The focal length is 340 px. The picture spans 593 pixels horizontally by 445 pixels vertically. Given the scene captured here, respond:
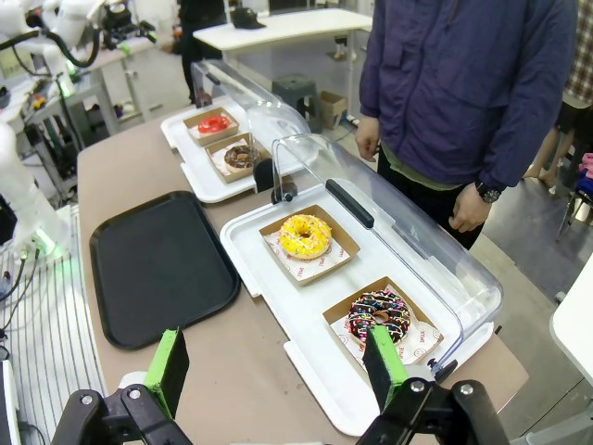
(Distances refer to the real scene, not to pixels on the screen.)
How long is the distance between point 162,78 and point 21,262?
2.315 metres

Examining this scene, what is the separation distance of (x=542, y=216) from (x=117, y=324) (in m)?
2.391

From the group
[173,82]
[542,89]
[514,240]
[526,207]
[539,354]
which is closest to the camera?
[542,89]

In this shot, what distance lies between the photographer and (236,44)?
1504 millimetres

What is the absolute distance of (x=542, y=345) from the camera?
1.206m

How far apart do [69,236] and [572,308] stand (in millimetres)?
1288

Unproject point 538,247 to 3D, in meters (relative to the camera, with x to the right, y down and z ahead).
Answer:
(1.459, 0.112, 1.649)

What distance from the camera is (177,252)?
62.5cm

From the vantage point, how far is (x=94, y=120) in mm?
2317

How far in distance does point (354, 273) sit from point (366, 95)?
0.480m

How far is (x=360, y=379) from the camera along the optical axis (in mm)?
437

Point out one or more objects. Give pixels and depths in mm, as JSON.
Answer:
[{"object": "yellow donut", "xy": [305, 235], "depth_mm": 605}, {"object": "dark sprinkled donut", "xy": [379, 316], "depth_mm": 469}, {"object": "black serving tray", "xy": [158, 265], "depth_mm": 605}]

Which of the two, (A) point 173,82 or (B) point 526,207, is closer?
(B) point 526,207

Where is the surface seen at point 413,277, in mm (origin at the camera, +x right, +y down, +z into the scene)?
(202, 84, 553)

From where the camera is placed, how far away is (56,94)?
1.389 meters

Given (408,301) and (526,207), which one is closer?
(408,301)

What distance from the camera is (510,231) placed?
1.765 meters

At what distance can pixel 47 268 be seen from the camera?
2.531 ft
